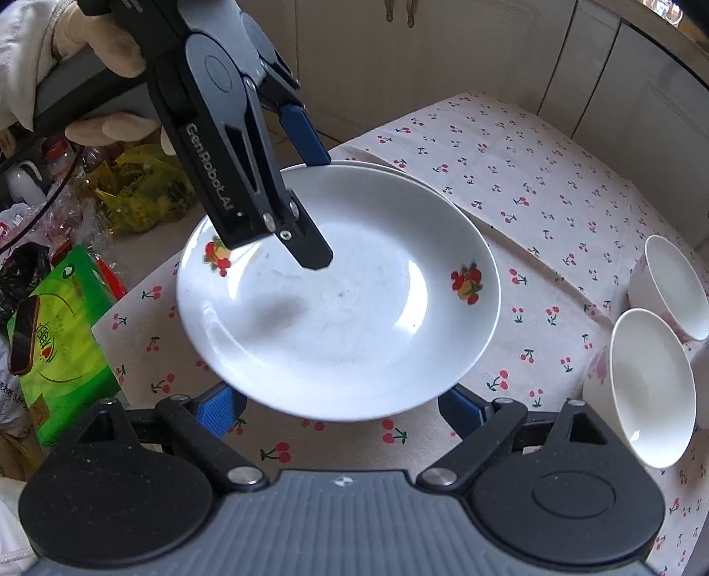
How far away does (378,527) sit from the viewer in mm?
45

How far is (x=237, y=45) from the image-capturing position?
0.12 meters

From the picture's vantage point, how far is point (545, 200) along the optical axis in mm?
283

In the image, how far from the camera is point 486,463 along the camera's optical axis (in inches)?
2.49

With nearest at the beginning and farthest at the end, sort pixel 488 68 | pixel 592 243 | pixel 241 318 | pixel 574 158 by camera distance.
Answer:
pixel 241 318, pixel 592 243, pixel 574 158, pixel 488 68

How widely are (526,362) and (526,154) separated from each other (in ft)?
0.87

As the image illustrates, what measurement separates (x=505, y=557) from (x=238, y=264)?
0.17 m

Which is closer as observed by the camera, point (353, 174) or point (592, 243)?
point (353, 174)

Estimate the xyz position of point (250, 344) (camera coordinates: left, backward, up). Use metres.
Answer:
(0.042, -0.144, -0.018)

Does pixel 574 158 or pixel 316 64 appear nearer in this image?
pixel 574 158

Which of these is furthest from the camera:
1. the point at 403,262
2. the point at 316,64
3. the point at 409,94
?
the point at 316,64

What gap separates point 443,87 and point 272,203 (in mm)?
728

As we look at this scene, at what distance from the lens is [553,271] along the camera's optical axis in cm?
23.1

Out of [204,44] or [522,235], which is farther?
[522,235]

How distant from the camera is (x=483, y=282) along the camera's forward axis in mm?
153

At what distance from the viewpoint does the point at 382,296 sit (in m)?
0.17

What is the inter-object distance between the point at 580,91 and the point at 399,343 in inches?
25.46

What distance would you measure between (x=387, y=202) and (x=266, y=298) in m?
0.09

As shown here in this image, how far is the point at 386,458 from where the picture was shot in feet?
0.56

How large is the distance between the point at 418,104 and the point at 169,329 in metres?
0.79

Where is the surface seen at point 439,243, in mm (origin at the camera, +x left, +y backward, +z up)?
(-53, -177, 34)

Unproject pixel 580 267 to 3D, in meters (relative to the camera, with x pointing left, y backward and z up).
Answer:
(-0.214, -0.242, 0.033)

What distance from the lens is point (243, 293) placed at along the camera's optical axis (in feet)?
0.53
